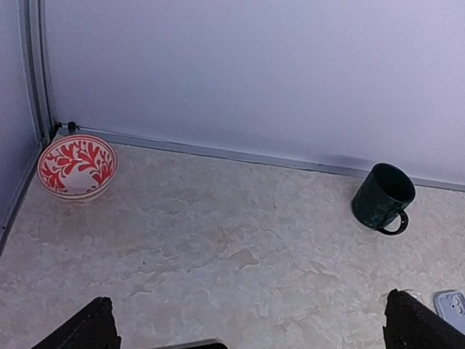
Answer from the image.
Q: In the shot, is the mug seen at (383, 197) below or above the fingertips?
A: Above.
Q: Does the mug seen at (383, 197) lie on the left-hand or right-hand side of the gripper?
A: Right.
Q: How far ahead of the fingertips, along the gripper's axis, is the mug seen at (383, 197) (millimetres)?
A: 336mm.
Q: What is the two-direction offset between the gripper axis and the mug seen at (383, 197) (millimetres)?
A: Right by 218mm and down by 178mm.
